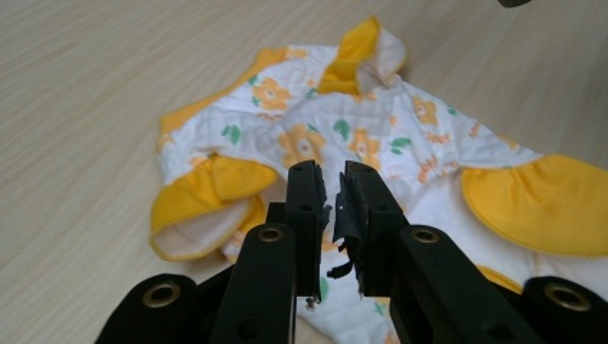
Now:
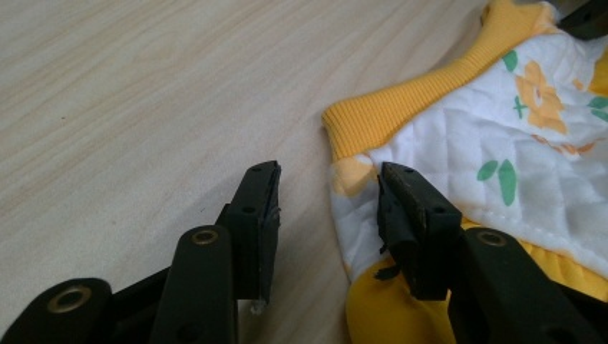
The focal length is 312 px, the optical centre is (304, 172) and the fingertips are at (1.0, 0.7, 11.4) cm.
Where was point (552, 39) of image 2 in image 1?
[285, 64]
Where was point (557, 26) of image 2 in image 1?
[304, 55]
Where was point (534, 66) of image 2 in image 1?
[269, 80]
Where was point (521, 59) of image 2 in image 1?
[260, 78]
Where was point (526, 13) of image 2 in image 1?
[275, 54]
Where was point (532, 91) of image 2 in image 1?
[264, 92]
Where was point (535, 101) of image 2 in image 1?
[267, 96]
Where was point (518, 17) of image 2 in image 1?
[269, 56]
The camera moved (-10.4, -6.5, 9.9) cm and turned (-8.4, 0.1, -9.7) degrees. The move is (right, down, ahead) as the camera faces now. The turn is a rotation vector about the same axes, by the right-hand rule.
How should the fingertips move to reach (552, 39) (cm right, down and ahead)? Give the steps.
Same point in image 1: (285, 64)
Lens distortion: small
Corrected for the turn = (285, 64) rotated by (8.4, -0.1, 9.7) degrees = (307, 8)
Parallax in x = 307 - 552 = -245 px
Pixels from centre = 307 - 304 = 3 px
Depth = (focal length * move right - pixels from centre * move ahead) / parallax = (312 * (-10.4) - 3 * 9.9) / (-245) = (-3244.8 - 29.7) / (-245) = -3274.5 / (-245) = 13.4 cm
Right of the camera = (x - centre x) * depth / focal length = (552 - 304) * 13.4 / 312 = 10.7 cm
Down from the camera = (y - centre y) * depth / focal length = (39 - 172) * 13.4 / 312 = -5.7 cm
Offset = (right, down, depth) - fingertips = (10.7, -5.7, 13.4) - (1.0, 0.7, 11.4) = (9.7, -6.4, 2.0) cm
Would the fingertips close on that exact spot? no
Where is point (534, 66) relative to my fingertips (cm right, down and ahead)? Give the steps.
Same point in image 1: (269, 80)
Lens distortion: small
Corrected for the turn = (269, 80) rotated by (8.4, -0.1, 9.7) degrees = (287, 23)
Parallax in x = 287 - 534 = -247 px
Pixels from centre = 287 - 304 = -17 px
Depth = (focal length * move right - pixels from centre * move ahead) / parallax = (312 * (-10.4) - (-17) * 9.9) / (-247) = (-3244.8 - (-168.3)) / (-247) = -3076.5 / (-247) = 12.5 cm
Right of the camera = (x - centre x) * depth / focal length = (534 - 304) * 12.5 / 312 = 9.2 cm
Down from the camera = (y - centre y) * depth / focal length = (66 - 172) * 12.5 / 312 = -4.2 cm
Offset = (right, down, depth) - fingertips = (9.2, -4.2, 12.5) - (1.0, 0.7, 11.4) = (8.2, -4.9, 1.1) cm
Would the fingertips close on that exact spot? no
